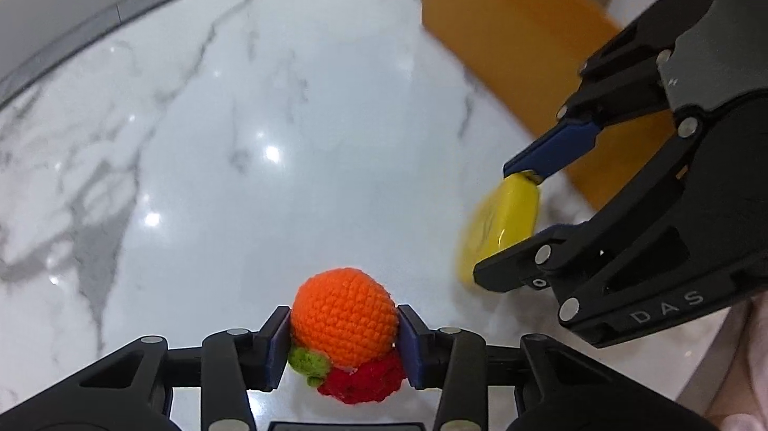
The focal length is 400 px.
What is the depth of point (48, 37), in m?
1.073
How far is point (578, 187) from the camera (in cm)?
21.9
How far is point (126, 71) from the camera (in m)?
0.309
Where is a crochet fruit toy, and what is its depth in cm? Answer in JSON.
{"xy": [343, 317], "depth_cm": 11.6}
